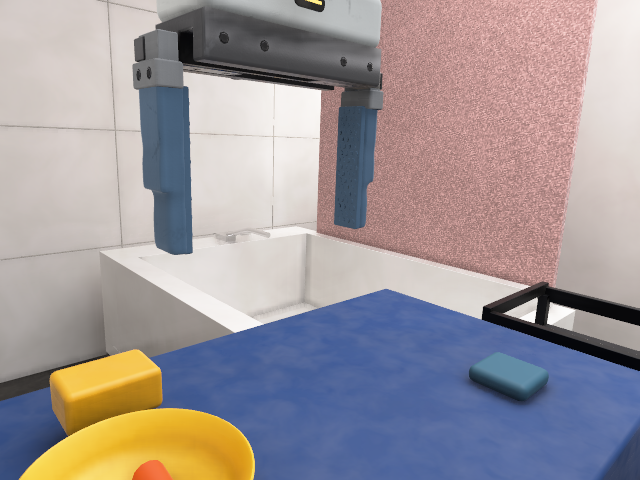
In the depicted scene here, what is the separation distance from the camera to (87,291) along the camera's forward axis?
7.820ft

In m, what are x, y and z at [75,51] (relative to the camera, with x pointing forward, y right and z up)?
(2.153, -1.148, 0.885)

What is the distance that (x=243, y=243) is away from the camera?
2.41 m

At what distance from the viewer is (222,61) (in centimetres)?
19.4

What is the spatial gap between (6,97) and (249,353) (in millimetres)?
1970

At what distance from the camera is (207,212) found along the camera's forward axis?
2.77 metres

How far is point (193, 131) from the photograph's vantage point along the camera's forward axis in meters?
2.62

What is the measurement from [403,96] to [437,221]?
0.61 m

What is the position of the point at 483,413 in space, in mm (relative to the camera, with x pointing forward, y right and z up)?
(584, 208, -221)

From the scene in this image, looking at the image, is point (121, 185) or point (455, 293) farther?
point (121, 185)

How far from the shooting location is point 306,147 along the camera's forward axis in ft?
10.50

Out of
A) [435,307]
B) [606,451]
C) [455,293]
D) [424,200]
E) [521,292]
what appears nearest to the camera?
[606,451]

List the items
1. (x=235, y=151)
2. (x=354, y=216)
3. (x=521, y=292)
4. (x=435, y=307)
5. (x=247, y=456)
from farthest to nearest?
(x=235, y=151) > (x=521, y=292) > (x=435, y=307) > (x=247, y=456) > (x=354, y=216)

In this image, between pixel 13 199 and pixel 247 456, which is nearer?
pixel 247 456

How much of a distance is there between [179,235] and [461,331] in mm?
729

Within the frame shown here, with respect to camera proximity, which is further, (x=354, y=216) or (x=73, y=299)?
(x=73, y=299)

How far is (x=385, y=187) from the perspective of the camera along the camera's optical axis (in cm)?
229.4

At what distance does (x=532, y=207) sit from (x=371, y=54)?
171.2cm

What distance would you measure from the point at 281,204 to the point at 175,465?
273.3cm

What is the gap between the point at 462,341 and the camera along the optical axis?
2.613 feet

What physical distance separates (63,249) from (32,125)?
23.55 inches

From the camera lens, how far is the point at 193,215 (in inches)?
106.78

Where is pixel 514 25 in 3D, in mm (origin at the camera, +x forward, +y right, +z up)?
(1739, 738, 814)
